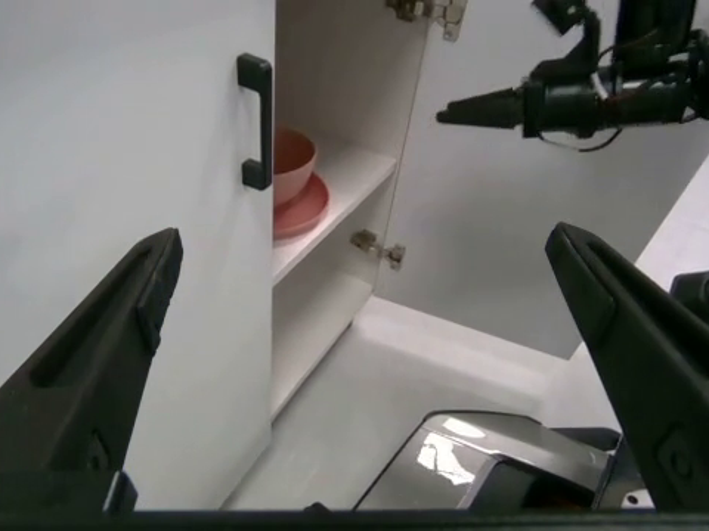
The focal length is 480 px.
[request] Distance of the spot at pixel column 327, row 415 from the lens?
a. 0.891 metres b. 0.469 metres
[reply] a
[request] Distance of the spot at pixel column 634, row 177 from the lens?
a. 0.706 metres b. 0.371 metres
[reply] a
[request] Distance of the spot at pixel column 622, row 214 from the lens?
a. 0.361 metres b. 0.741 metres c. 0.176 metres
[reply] b
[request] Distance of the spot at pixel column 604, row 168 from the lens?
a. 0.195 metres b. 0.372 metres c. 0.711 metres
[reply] c
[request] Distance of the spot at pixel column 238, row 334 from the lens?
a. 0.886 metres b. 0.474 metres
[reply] b
